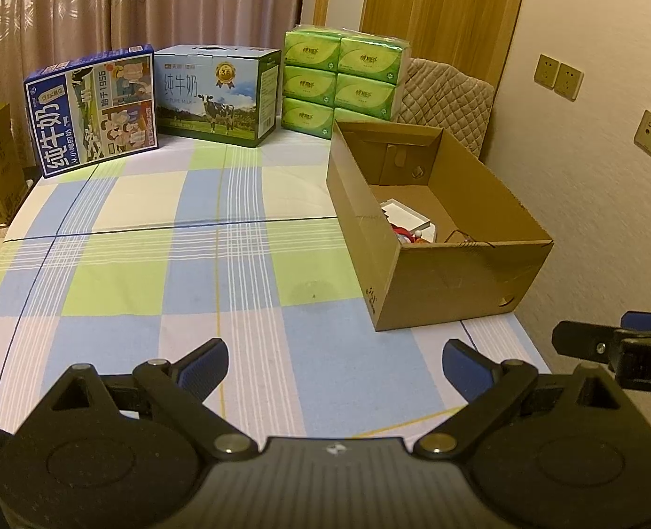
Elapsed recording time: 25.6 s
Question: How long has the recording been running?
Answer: 25.6 s

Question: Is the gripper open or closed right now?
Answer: It's open.

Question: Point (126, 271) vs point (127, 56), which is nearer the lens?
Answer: point (126, 271)

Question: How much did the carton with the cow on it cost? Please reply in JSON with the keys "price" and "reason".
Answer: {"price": null, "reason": "The photo doesn't show what the carton cost."}

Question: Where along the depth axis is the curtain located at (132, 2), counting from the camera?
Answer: ~1024mm

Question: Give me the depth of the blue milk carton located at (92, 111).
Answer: ~538mm

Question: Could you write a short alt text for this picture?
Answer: A robot gripper faces a table with a checked tablecloth, holding cartons, green packs and an open cardboard box.

